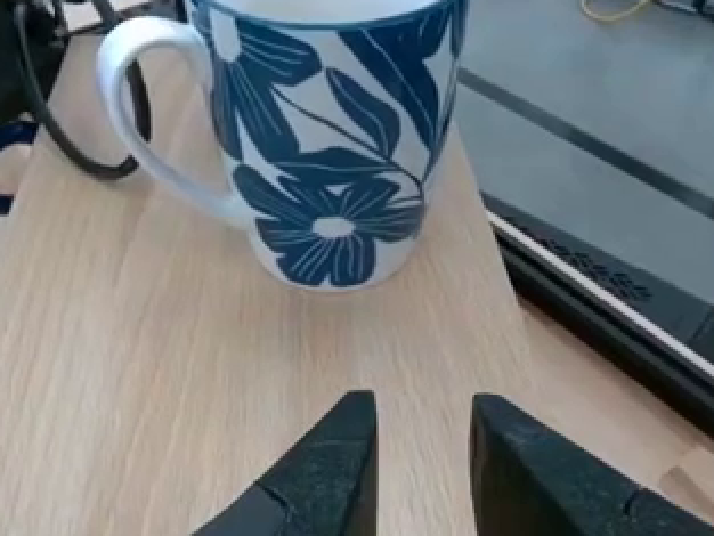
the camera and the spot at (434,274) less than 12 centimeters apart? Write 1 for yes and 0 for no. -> 0
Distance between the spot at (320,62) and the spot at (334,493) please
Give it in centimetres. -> 13.3 centimeters
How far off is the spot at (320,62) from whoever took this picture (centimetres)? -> 18.5 centimeters
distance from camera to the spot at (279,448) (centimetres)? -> 20.2 centimeters
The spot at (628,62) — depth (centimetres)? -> 229.6 centimeters
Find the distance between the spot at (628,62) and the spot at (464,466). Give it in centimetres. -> 235.1 centimeters
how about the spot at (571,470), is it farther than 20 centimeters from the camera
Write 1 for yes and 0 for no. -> 0
